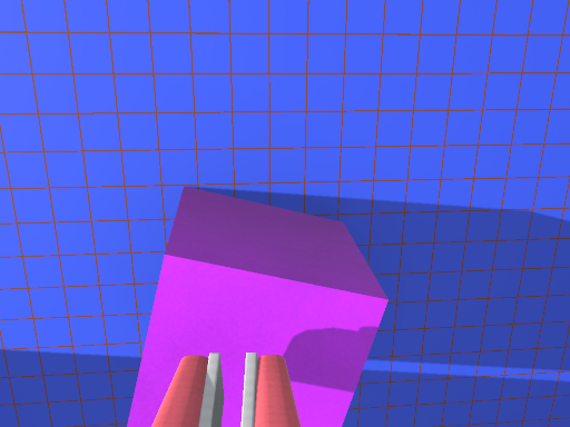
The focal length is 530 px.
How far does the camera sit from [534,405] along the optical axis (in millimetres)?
207

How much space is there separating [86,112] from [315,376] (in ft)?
0.322

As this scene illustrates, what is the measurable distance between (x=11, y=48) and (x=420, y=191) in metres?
0.128

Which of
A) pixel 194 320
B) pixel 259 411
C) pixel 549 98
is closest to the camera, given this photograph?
pixel 259 411

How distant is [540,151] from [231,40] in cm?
10.5

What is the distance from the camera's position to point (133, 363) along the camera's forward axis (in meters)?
0.182

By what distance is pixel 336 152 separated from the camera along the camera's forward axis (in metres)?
0.165

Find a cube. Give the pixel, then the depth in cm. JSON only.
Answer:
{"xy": [261, 305], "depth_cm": 12.1}

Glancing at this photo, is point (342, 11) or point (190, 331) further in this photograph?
point (342, 11)

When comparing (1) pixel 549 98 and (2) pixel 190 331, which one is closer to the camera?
(2) pixel 190 331

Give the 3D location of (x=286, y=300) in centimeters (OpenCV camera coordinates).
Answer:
(0.0, 2.0, 12.1)

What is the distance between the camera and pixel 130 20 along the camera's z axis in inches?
5.76

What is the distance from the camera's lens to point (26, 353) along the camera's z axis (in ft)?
0.581

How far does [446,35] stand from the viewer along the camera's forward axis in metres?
0.156

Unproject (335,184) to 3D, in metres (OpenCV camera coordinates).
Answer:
(0.016, -0.009, 0.168)

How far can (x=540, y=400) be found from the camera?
0.206 meters

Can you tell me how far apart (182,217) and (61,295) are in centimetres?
6.2

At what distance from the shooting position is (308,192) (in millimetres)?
168
